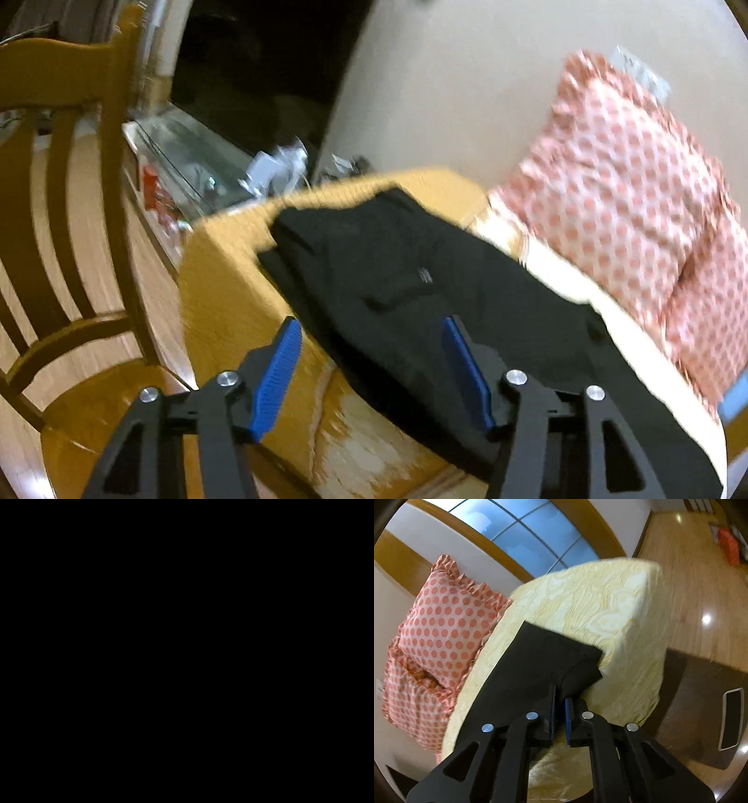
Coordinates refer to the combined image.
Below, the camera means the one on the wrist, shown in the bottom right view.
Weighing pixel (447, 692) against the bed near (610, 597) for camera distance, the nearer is the bed near (610, 597).
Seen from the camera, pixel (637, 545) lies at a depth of 1.343 metres.
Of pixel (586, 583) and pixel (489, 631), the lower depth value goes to pixel (586, 583).
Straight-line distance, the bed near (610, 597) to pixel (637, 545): 2.057 metres.
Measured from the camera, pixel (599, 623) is 0.149 metres away.
